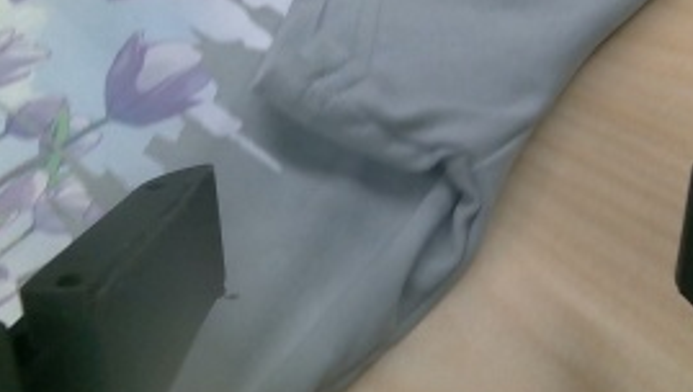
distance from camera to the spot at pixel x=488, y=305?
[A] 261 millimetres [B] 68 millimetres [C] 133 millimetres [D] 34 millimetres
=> C
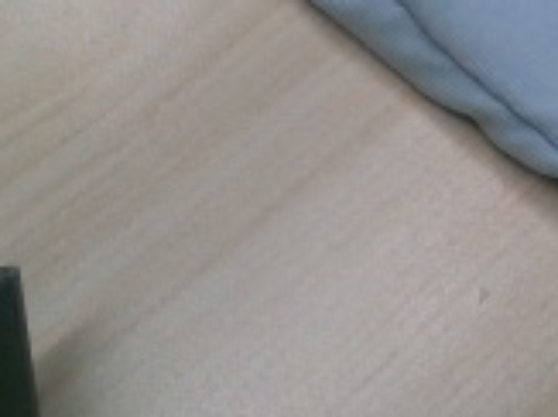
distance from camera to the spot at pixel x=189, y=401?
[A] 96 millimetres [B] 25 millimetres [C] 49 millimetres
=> A
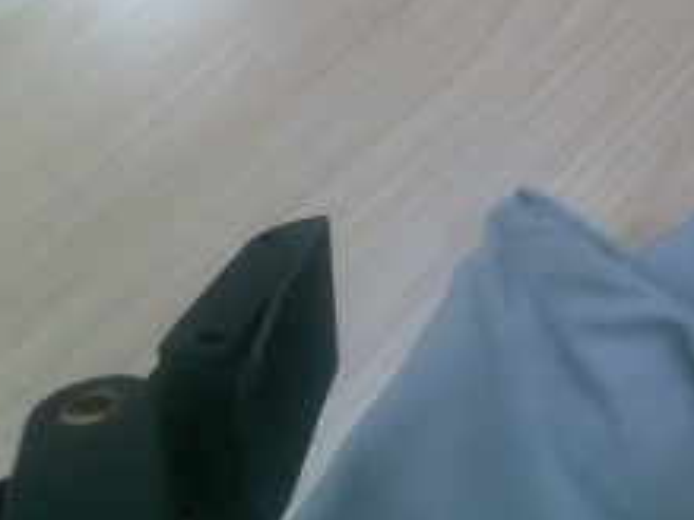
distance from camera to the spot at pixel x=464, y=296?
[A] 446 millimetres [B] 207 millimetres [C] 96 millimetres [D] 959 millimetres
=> B
